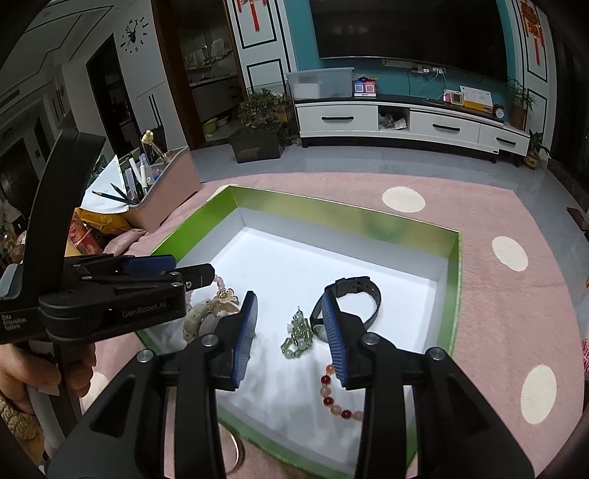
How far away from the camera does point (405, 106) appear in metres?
1.231

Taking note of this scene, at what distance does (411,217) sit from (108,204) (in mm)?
523

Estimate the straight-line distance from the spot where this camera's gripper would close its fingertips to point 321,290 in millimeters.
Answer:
107

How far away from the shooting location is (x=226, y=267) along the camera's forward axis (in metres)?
0.277

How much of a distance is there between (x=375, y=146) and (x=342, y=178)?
1436 mm

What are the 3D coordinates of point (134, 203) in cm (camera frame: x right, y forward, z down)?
(-29.4, 34.7, -6.7)

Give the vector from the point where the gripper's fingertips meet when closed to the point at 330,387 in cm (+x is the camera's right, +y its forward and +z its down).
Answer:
(3.1, 2.5, 8.4)

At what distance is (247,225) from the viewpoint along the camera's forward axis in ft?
1.065

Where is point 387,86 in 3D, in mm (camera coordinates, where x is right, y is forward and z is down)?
(778, 1403, -1233)

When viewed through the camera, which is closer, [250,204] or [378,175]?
[250,204]

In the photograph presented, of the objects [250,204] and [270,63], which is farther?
[270,63]

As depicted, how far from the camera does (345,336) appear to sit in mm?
82

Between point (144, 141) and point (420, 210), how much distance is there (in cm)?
45.8

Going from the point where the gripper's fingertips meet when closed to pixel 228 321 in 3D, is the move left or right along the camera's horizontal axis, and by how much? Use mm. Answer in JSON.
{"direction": "left", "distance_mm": 29}

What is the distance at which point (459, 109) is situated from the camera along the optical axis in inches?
43.22

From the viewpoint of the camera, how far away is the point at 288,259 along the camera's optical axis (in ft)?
0.890

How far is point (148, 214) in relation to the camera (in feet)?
1.173

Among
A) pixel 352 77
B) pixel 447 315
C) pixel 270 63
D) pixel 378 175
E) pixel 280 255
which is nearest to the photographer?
pixel 447 315

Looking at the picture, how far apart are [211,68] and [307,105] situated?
2930mm

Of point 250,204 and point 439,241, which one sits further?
point 250,204

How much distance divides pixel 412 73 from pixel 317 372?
202.0 cm

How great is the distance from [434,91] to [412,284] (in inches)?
76.39

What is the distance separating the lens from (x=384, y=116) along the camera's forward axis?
140.0 centimetres

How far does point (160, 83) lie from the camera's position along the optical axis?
1.758 meters

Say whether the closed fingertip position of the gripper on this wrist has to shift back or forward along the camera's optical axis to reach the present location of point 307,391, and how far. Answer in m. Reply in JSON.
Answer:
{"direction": "forward", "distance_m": 0.027}

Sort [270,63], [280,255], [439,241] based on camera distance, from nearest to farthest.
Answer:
[439,241]
[280,255]
[270,63]

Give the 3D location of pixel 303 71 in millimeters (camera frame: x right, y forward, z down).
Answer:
(85, 1277, -1178)
